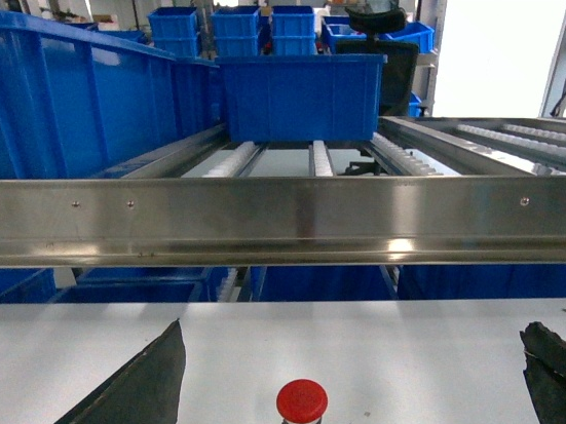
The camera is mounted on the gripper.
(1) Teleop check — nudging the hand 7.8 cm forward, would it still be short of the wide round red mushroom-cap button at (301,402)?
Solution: Yes
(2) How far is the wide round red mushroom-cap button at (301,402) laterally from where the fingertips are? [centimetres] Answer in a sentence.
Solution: The lateral move that lines the hand up with the wide round red mushroom-cap button at (301,402) is 1.6 cm left.
